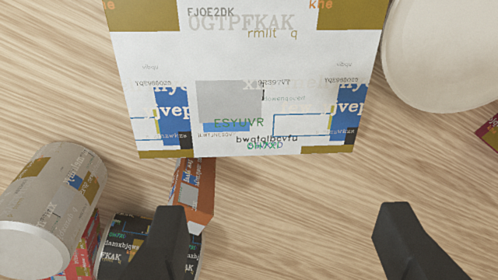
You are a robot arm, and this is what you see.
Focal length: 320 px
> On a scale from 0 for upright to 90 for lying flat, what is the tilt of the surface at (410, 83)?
69 degrees
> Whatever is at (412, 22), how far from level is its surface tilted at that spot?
0 degrees
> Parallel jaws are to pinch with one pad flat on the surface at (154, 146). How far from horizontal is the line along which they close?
90 degrees
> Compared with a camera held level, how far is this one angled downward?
55 degrees
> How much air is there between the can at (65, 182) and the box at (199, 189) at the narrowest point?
8 cm
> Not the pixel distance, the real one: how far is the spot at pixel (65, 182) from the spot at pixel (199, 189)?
12 cm
